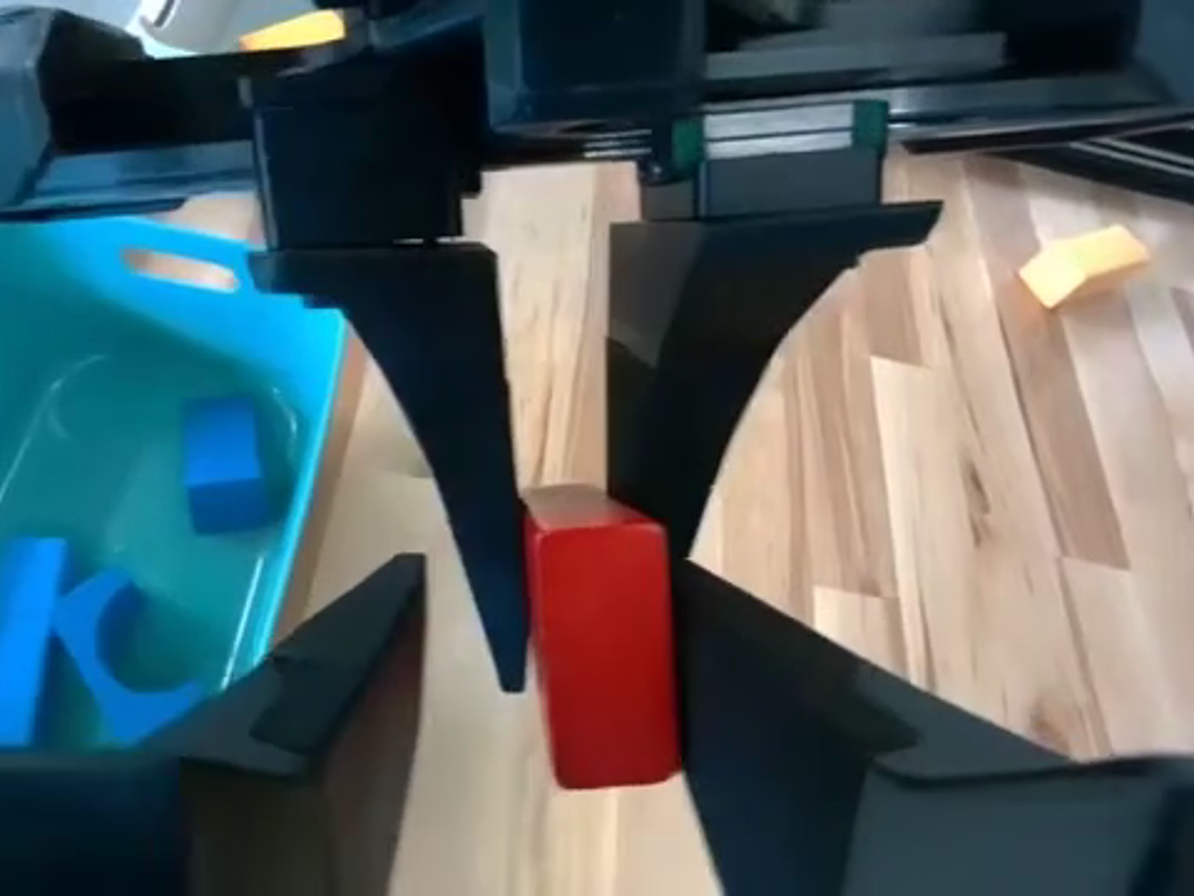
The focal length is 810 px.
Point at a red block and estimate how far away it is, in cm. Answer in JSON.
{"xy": [598, 546], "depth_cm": 9.3}
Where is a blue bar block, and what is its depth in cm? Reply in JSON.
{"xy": [227, 476], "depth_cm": 31.6}
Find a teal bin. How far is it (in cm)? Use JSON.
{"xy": [33, 439], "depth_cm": 33.0}
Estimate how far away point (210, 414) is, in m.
0.338
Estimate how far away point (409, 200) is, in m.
0.110
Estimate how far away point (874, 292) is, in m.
0.463
